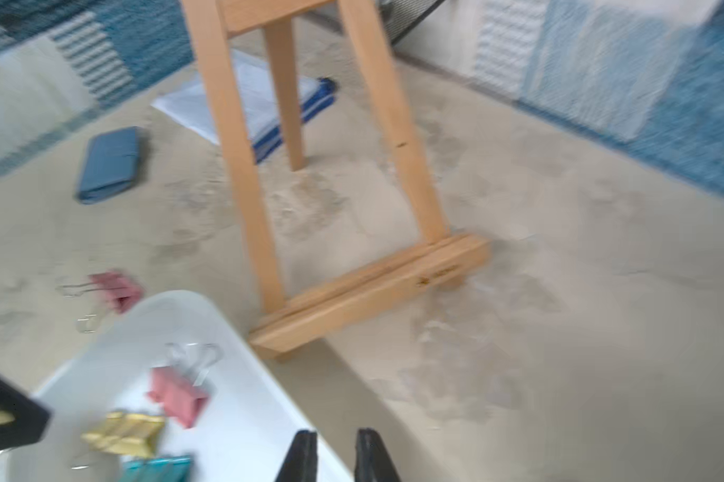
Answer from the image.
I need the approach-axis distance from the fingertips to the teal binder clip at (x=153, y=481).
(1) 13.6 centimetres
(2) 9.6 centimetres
2
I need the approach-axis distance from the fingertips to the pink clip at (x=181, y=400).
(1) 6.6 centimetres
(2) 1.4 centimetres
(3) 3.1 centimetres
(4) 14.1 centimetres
4
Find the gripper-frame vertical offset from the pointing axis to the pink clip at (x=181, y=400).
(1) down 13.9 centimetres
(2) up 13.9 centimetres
1
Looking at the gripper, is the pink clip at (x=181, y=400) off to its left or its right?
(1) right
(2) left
2
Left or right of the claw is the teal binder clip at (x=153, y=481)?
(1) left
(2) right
1
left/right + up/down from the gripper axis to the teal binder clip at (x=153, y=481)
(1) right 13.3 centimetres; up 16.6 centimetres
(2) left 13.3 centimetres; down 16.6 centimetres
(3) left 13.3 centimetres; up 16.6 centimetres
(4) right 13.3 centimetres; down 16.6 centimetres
2
